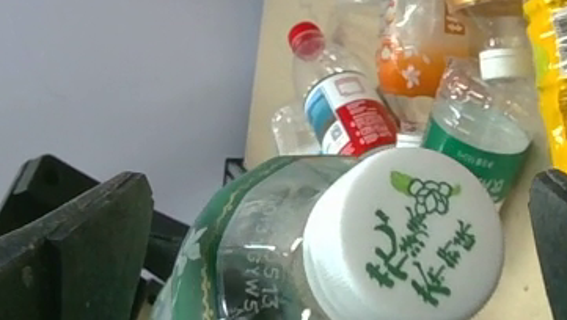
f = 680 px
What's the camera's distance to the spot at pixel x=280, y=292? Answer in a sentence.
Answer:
The depth of the spot at pixel x=280, y=292 is 13.1 cm.
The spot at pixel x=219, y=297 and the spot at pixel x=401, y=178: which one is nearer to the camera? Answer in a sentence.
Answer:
Checking the spot at pixel x=219, y=297 against the spot at pixel x=401, y=178, the one with less depth is the spot at pixel x=401, y=178.
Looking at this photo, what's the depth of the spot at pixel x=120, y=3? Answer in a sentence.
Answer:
The picture puts the spot at pixel x=120, y=3 at a depth of 80.5 cm.
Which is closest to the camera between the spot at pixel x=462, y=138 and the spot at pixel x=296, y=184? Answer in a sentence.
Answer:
Checking the spot at pixel x=462, y=138 against the spot at pixel x=296, y=184, the one with less depth is the spot at pixel x=296, y=184.
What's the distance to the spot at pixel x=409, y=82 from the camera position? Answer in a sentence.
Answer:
Seen from the camera, the spot at pixel x=409, y=82 lies at a depth of 44.4 cm.
